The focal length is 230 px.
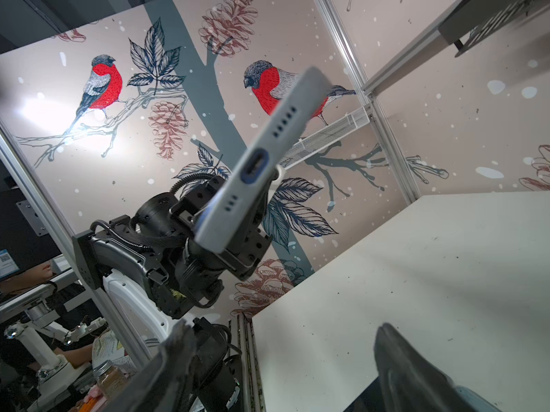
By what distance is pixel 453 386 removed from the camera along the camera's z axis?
26.7 centimetres

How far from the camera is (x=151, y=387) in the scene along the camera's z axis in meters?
0.067

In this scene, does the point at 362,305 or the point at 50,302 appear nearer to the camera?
the point at 362,305

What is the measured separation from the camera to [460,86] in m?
0.552

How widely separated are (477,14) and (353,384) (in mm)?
555

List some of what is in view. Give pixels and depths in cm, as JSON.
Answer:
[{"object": "pale grey phone case", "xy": [282, 117], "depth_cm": 7.2}]

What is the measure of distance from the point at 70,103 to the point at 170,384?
0.881 metres

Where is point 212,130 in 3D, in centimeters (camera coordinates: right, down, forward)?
(-19.7, -22.8, 75.4)

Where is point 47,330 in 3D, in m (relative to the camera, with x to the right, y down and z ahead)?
(-0.854, 0.437, 0.927)

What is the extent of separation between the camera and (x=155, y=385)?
69 millimetres

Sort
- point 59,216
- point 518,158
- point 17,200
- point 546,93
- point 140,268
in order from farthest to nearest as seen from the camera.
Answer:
point 17,200
point 59,216
point 518,158
point 546,93
point 140,268

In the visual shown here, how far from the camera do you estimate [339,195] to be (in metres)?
0.824

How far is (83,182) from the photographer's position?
2.279 ft

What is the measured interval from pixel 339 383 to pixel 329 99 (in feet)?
2.524

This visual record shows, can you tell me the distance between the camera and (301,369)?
422 millimetres

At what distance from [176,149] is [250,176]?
0.740 meters

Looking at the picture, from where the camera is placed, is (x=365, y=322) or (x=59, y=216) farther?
(x=59, y=216)

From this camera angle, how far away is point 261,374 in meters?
0.468
